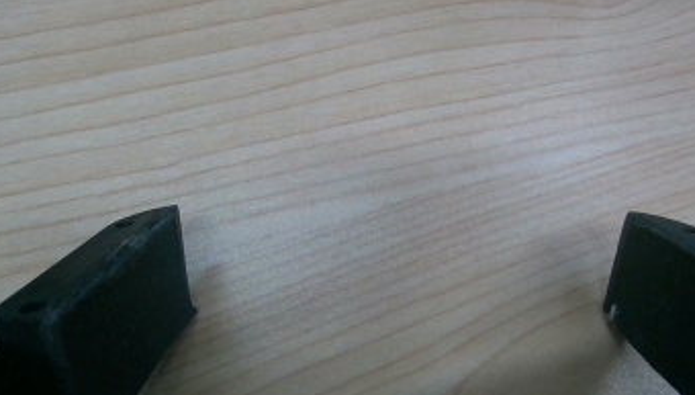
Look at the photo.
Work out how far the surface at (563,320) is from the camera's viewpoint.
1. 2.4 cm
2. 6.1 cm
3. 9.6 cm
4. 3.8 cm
3.
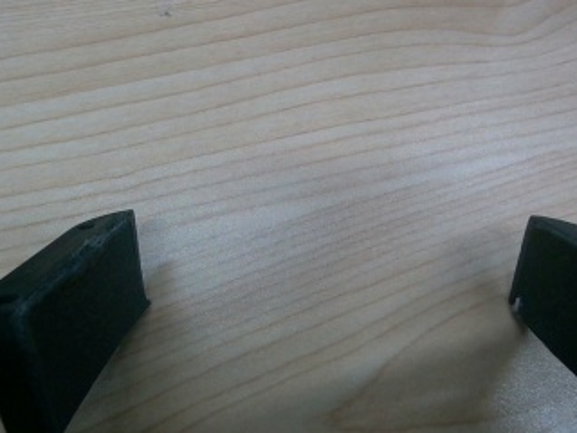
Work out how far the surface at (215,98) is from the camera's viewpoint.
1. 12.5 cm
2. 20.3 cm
1.
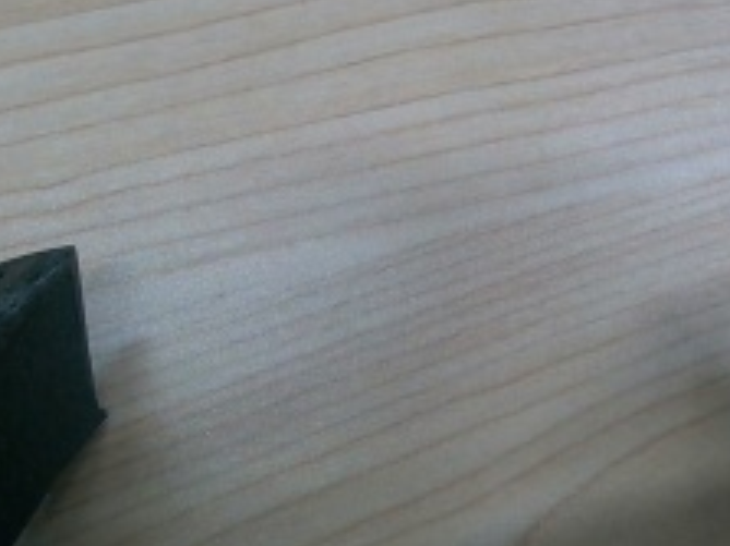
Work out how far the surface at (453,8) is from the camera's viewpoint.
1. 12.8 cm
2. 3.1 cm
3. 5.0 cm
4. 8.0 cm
1.
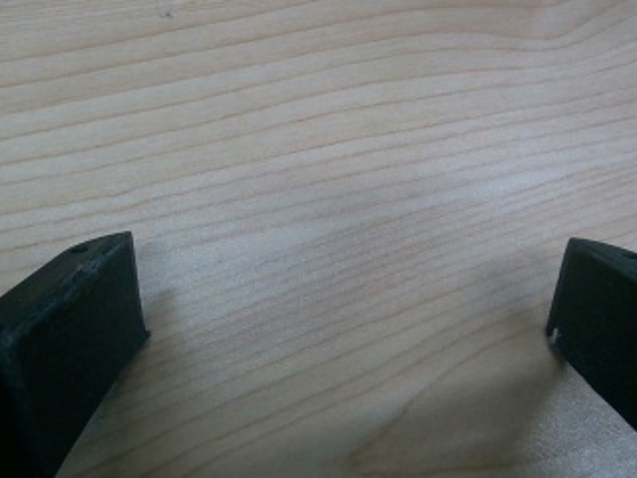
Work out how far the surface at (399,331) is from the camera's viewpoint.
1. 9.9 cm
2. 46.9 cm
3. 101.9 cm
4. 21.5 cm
1.
